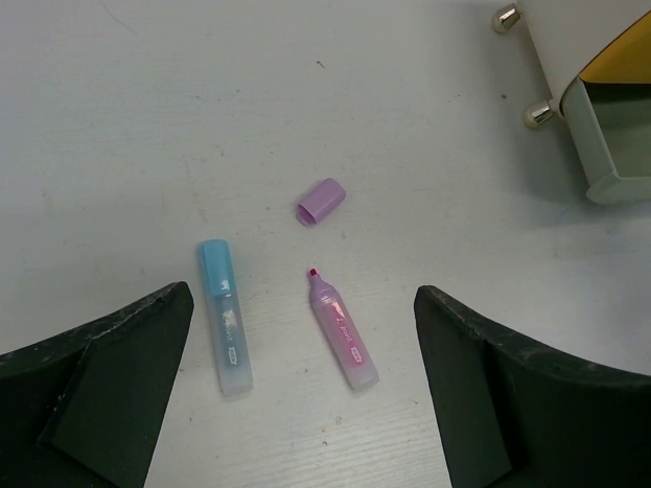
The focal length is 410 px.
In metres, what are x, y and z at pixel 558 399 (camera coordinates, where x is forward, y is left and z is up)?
(0.062, -0.036, -0.024)

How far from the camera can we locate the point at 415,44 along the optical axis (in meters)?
0.444

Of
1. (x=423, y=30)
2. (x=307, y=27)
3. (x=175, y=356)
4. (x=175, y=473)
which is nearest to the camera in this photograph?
(x=175, y=356)

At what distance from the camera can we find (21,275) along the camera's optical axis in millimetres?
293

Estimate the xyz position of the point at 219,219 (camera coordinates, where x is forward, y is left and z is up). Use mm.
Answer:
(339, 88, 20)

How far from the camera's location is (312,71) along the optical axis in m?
0.404

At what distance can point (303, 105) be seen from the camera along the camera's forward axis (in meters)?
0.390

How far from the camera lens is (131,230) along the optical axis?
1.051 ft

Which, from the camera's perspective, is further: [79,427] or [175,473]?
[175,473]

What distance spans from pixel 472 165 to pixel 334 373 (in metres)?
0.247

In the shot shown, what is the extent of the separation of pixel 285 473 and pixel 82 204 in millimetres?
259

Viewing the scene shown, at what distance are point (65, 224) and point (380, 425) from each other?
29.2cm

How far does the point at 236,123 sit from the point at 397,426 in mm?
292

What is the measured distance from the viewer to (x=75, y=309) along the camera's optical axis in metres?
0.295

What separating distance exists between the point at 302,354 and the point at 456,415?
22.7cm

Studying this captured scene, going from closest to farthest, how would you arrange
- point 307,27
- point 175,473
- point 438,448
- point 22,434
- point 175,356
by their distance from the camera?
point 22,434, point 175,356, point 175,473, point 438,448, point 307,27

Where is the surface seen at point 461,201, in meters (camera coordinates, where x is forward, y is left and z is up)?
(0.400, -0.131, 0.041)

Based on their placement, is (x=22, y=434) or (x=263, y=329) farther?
(x=263, y=329)

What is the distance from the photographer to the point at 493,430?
0.278 ft

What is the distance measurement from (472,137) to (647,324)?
253 mm

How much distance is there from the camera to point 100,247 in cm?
31.2

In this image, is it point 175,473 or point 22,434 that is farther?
point 175,473

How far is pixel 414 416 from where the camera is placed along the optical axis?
330 mm
